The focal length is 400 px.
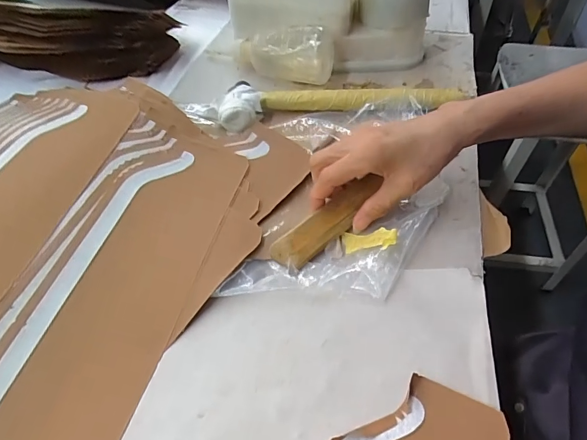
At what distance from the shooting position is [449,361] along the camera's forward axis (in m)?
0.28

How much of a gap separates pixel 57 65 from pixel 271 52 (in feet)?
0.86

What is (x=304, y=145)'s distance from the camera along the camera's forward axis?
0.43 meters

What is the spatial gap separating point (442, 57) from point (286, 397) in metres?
0.49

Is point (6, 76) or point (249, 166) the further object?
point (6, 76)

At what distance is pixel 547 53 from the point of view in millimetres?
905

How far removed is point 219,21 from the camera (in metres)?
0.67

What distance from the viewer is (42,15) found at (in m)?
0.50

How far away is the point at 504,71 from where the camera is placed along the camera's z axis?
0.87 meters

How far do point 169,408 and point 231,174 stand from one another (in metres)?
0.21

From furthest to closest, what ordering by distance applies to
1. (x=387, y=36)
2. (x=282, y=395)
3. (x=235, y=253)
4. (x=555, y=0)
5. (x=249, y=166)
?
(x=555, y=0), (x=387, y=36), (x=249, y=166), (x=235, y=253), (x=282, y=395)

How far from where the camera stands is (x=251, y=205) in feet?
1.22

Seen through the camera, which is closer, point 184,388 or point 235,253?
point 184,388

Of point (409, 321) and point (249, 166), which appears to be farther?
point (249, 166)

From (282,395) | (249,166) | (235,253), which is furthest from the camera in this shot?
(249,166)

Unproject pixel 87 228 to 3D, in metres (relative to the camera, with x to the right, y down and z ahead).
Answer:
(-0.174, 0.008, 0.360)

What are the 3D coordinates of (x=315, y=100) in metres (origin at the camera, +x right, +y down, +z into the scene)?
(0.026, -0.135, 0.457)

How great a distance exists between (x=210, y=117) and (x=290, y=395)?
1.000ft

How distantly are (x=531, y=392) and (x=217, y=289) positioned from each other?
0.996 feet

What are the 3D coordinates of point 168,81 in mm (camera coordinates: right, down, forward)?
(-165, -184, 557)

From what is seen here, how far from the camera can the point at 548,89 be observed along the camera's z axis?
0.33 meters

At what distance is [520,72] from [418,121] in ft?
2.26

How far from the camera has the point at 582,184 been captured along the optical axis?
4.316 ft
